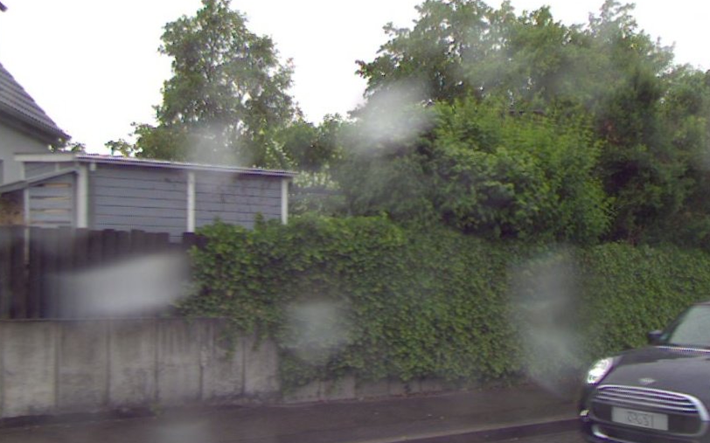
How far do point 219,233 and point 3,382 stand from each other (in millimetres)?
2548

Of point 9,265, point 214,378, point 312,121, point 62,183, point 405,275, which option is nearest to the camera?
point 9,265

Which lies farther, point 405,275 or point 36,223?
point 405,275

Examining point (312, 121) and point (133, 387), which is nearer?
point (133, 387)

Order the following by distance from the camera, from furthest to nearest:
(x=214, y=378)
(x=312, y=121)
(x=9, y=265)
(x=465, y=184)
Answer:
(x=312, y=121) > (x=465, y=184) > (x=214, y=378) > (x=9, y=265)

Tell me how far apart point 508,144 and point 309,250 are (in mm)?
3695

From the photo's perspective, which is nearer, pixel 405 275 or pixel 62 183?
pixel 62 183

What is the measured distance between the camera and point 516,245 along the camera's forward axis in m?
11.5

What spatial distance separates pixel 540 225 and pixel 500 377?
2.06 meters

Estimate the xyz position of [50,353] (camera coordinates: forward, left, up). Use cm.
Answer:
(775, 281, -117)

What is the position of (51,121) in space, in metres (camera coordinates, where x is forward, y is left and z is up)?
(18.06, 6.42, 2.04)

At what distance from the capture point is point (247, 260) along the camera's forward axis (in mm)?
9050

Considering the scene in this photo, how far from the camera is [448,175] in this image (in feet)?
35.4

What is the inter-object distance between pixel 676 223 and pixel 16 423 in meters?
10.5

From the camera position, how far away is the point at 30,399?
7.58 metres

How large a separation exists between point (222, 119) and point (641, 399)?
28.0 meters

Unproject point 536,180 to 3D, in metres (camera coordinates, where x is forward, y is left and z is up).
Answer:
(11.06, -2.27, 0.48)

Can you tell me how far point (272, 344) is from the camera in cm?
920

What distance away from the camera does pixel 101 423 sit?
25.9 ft

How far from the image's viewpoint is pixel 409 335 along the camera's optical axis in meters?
10.1

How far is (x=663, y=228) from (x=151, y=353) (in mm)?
8939

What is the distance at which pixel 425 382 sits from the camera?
10472mm

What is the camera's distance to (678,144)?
13.9 m
